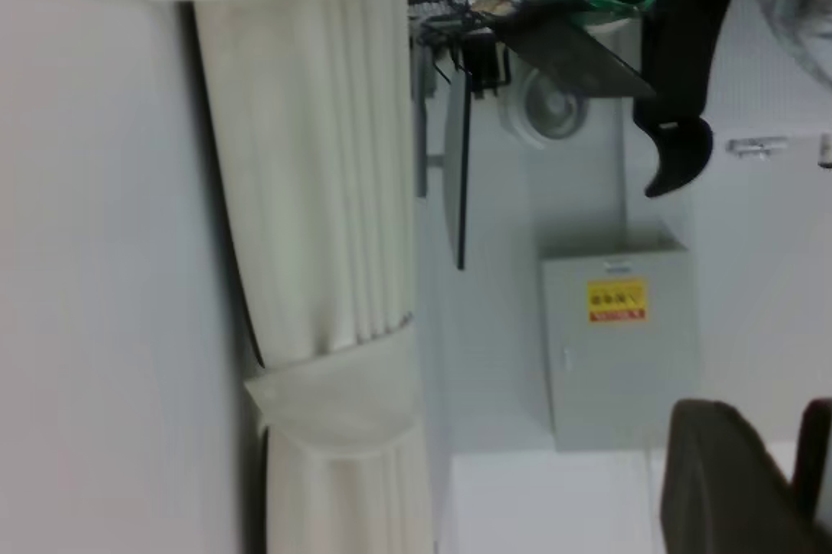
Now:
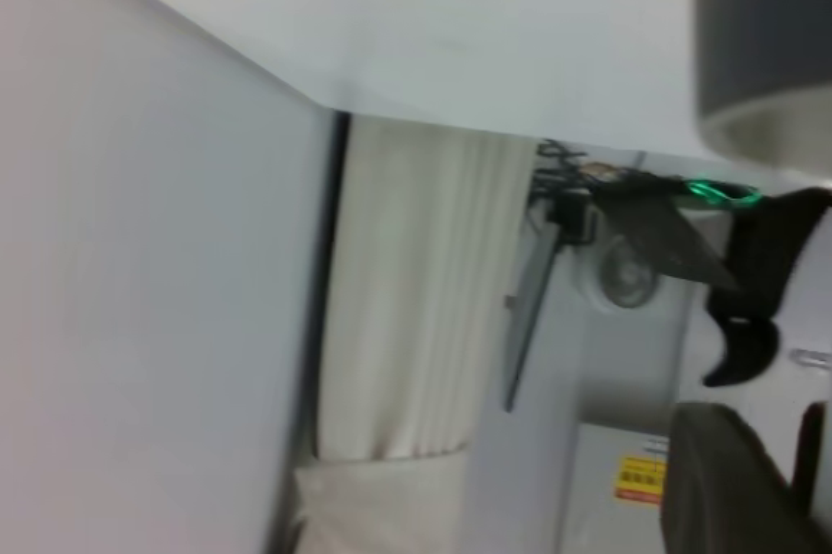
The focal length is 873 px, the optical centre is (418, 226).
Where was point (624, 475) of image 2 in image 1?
[593, 299]
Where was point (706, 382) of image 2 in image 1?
[649, 193]
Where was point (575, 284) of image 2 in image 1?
[504, 126]
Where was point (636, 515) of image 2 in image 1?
[614, 333]
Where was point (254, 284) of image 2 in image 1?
[131, 213]
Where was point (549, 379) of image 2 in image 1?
[502, 226]
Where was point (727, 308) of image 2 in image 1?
[656, 116]
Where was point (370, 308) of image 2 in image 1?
[272, 207]
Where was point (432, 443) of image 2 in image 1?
[374, 326]
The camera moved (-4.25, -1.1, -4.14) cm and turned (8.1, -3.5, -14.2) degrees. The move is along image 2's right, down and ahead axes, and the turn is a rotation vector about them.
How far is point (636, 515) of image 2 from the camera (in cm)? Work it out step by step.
Same point in image 1: (614, 333)
Lens distortion: small
Corrected for the turn = (614, 333) rotated by (-8.1, 3.5, 14.2) degrees = (628, 517)
Parallax in x = 628 - 636 = -8 px, too small to triangulate
Depth ≈ 373.4 cm
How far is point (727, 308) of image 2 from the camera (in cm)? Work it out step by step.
Same point in image 1: (656, 116)
Lens distortion: small
Corrected for the turn = (656, 116) rotated by (-8.1, 3.5, 14.2) degrees = (718, 307)
Parallax in x = 718 - 727 = -9 px, too small to triangulate
Depth ≈ 302.4 cm
